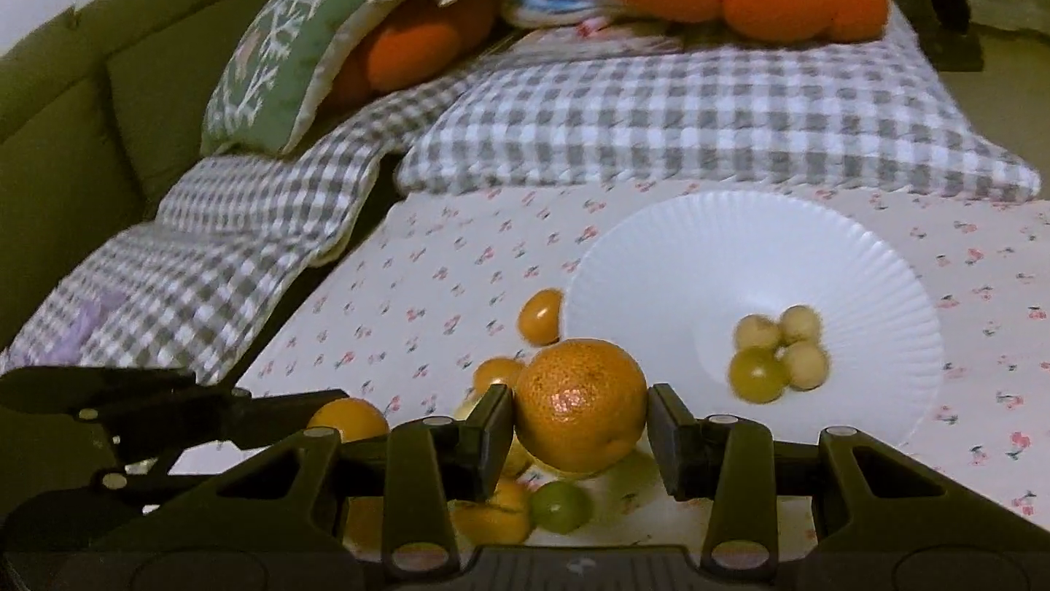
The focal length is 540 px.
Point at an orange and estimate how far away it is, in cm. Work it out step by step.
Position in the image: (581, 396)
Opposite edges: (580, 339), (580, 473)
Size in pixels = 473 - 339 = 134 px
Actual size ≈ 3.6 cm
Distance from the camera = focal length × actual size / size in pixels = 540 × 3.6 / 134 = 14.5 cm
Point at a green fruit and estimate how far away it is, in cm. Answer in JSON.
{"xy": [561, 505], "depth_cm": 24.3}
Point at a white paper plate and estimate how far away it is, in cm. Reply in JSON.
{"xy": [666, 284], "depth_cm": 32.9}
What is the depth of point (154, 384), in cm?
14.7
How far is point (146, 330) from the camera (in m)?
0.381
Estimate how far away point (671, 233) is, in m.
0.343
